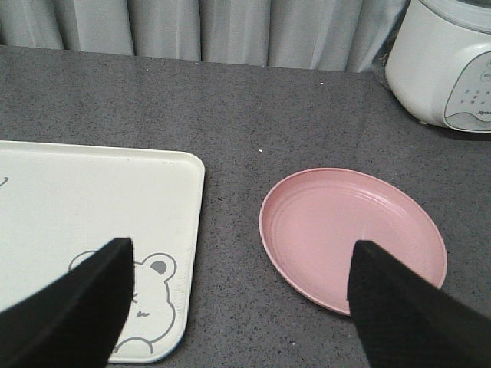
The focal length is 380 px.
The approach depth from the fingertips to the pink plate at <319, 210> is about 304 millimeters.
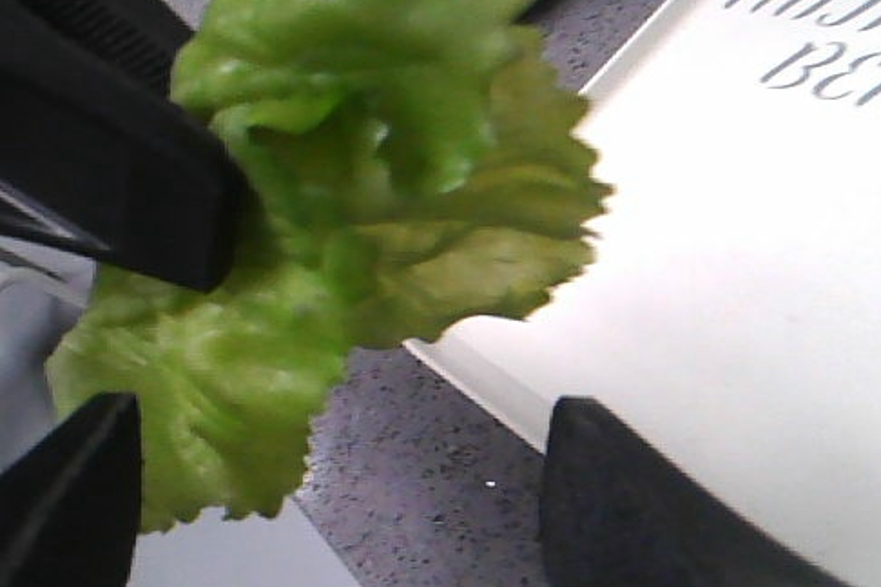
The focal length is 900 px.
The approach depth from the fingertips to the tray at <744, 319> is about 172 millimeters.
